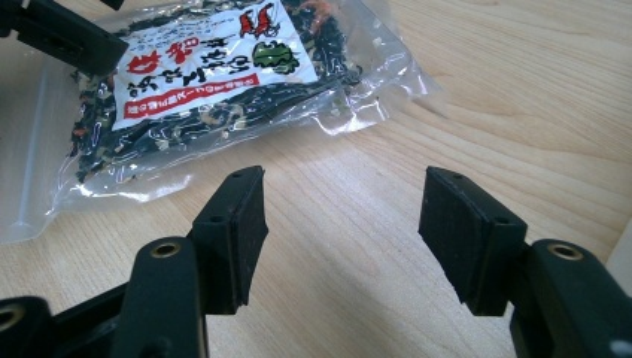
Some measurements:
[INFO] the bag @ [201, 82] z distance from camera: 7 inches.
[INFO] lens-to-point [193, 126] distance: 7 inches.
[INFO] camera depth of point [78, 118]: 7 inches.
